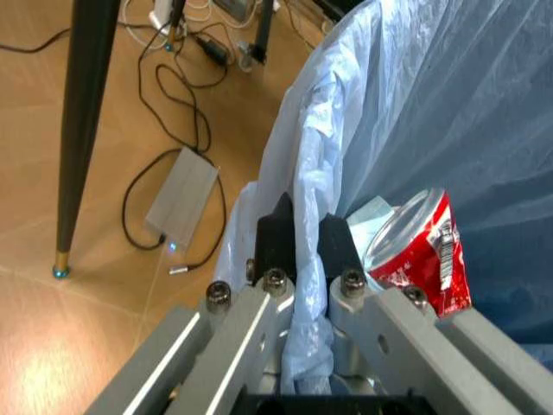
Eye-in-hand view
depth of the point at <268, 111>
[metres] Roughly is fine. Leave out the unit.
1.28
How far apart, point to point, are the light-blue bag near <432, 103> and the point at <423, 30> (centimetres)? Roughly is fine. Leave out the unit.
4
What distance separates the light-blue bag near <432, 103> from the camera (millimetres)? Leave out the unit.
180
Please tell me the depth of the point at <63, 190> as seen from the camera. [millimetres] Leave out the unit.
491
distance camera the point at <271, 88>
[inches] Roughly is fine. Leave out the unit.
54
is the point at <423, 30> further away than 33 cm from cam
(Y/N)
N
